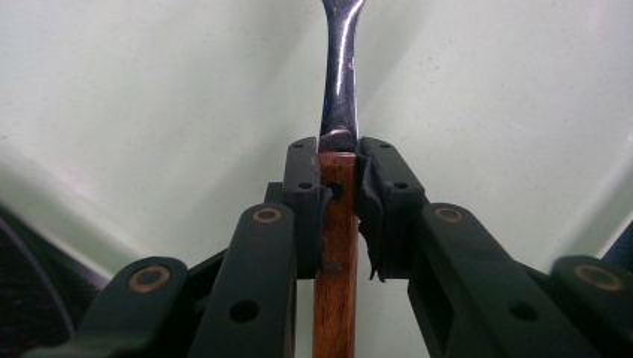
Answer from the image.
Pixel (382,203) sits 8.1 centimetres from the camera.
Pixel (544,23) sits 13.9 centimetres from the camera.
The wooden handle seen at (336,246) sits 9.8 centimetres from the camera.
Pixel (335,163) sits 9.5 centimetres from the camera.
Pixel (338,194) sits 9.6 centimetres from the camera.
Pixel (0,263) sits 11.4 centimetres from the camera.
